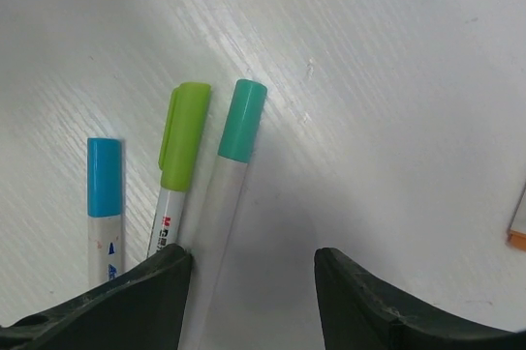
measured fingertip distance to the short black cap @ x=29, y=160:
Can't see any short black cap
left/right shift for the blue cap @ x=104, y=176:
Left 6 centimetres
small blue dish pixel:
No small blue dish visible
